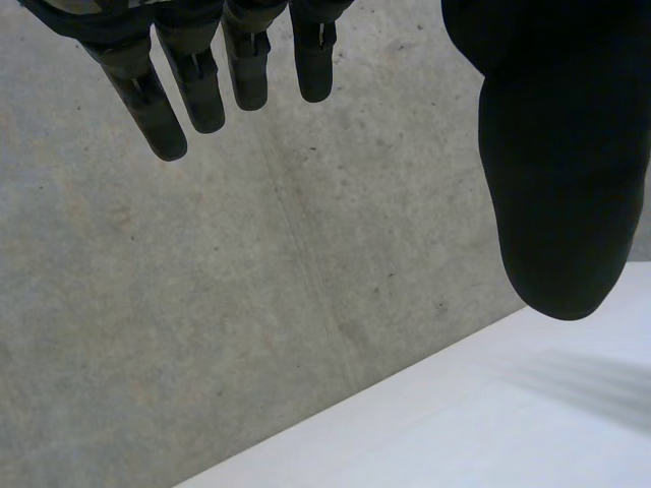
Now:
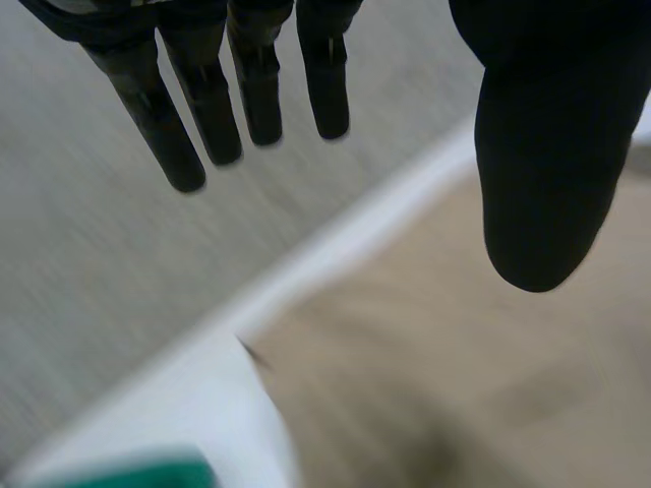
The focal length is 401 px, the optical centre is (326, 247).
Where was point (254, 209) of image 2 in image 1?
[327, 343]
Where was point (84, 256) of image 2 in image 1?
[153, 356]
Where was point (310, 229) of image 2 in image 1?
[378, 374]
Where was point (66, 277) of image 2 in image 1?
[130, 373]
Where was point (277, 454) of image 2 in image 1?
out of view
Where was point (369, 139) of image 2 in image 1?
[455, 294]
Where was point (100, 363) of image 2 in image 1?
[129, 474]
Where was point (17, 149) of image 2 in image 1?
[131, 244]
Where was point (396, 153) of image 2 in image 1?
[479, 312]
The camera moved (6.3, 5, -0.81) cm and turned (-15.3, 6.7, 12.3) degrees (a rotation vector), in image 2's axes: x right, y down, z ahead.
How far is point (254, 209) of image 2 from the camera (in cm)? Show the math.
Same point in image 1: (327, 343)
Lens distortion: small
Corrected for the turn = (327, 343) rotated by (15.3, -6.7, -12.3) degrees = (289, 238)
Shift in x = 289 - 254 = 35 px
Pixels from centre = 289 - 326 = -37 px
Depth = (focal length * move right - pixels from centre * move ahead) / shift = (401 * 6.3 - (-37) * (-0.81)) / 35 = (2526.3 - 29.97) / 35 = 2496.33 / 35 = 71.3 cm
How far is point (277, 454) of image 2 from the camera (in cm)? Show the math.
Same point in image 1: out of view, so can't triangulate
Depth by eye ~ 31.6 cm
